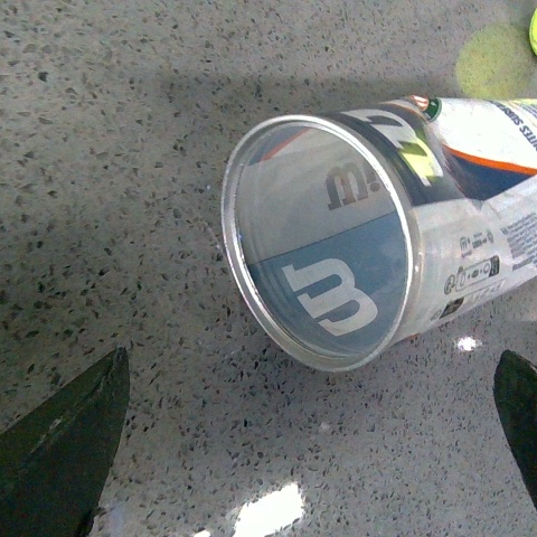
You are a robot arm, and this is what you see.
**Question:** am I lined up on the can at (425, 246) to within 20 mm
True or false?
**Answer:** False.

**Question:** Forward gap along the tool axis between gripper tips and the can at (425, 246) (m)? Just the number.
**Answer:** 0.022

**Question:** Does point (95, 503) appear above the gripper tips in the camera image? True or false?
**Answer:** False.

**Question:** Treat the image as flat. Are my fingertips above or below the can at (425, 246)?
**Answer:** Below.

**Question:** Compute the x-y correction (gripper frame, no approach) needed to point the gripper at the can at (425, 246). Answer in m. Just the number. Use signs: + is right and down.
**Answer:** [0.031, -0.020]

